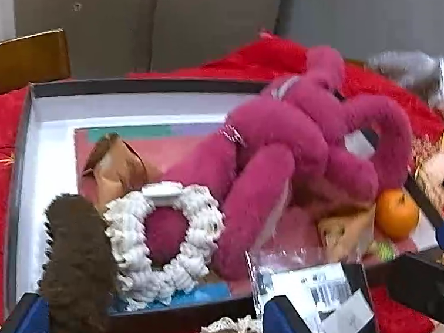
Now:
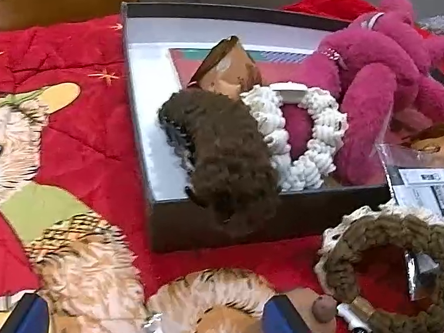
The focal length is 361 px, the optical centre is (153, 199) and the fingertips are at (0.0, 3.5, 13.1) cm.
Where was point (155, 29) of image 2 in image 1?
[63, 107]
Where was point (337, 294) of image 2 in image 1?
out of view
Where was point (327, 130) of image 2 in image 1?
[199, 234]
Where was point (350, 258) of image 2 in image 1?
out of view
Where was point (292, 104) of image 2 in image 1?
[166, 206]
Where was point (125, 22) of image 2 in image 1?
[32, 103]
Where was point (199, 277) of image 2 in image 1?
out of view
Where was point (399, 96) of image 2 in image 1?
[301, 176]
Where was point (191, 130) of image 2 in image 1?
[51, 249]
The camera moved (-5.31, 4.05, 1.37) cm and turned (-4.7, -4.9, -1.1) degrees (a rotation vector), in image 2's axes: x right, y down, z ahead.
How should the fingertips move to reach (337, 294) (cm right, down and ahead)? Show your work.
Same point in image 1: out of view, so can't triangulate
Depth by eye: about 15.5 cm
Right of the camera: about 8.9 cm
Down from the camera: about 4.6 cm
From the fingertips = (right, down, depth) - fingertips = (8.9, 4.6, 15.5) - (0.0, 3.5, 13.1) = (8.9, 1.1, 2.4) cm
Between the fingers? no
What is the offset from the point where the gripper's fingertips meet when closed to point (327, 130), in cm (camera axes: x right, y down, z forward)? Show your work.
Same point in image 1: (199, 234)
Lens distortion: too large to triangulate
Depth by eye: about 17.6 cm
Right of the camera: about 9.4 cm
Down from the camera: about -3.7 cm
From the fingertips = (right, down, depth) - fingertips = (9.4, -3.7, 17.6) - (0.0, 3.5, 13.1) = (9.4, -7.2, 4.5) cm
Between the fingers? no
